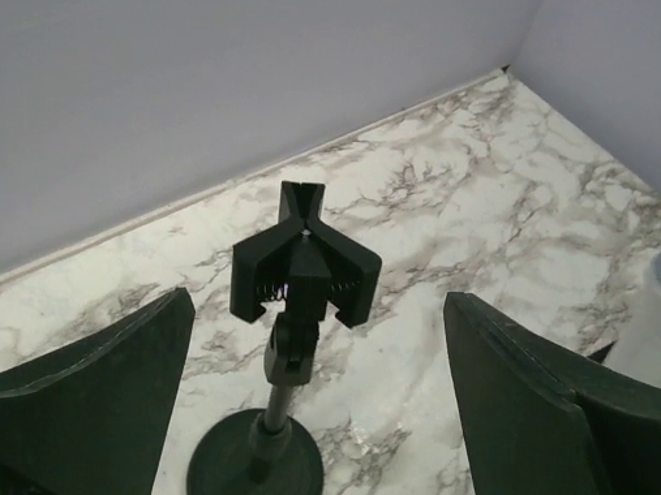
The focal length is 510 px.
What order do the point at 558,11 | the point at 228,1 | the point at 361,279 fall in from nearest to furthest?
the point at 361,279 → the point at 228,1 → the point at 558,11

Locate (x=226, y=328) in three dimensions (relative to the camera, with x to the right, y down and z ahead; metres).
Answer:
(-0.099, 0.078, 0.491)

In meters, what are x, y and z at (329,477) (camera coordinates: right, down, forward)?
(-0.001, 0.194, 0.432)

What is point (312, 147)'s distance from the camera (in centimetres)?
65.4

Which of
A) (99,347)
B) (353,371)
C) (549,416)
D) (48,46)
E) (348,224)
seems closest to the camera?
(549,416)

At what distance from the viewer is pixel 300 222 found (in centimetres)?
19.3

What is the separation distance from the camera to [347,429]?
45.8 centimetres

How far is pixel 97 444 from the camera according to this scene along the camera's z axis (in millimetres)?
92

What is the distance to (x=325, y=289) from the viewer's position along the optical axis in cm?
17.0

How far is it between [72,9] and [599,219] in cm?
64.7

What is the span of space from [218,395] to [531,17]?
731 mm

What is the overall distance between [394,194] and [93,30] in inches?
14.83

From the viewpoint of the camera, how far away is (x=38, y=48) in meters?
0.356

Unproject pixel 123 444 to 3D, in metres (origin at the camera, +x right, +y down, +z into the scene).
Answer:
(-0.041, 0.039, 0.103)

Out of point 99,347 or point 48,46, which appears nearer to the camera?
point 99,347

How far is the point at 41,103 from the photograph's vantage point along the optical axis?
38.8cm

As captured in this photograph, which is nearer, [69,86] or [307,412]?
[69,86]

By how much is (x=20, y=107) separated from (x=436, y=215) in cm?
44.2

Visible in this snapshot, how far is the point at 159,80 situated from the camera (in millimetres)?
441

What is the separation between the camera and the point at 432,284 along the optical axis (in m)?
0.566

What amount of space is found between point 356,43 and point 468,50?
0.836 ft

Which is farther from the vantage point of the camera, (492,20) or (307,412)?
(492,20)

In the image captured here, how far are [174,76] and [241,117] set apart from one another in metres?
0.105
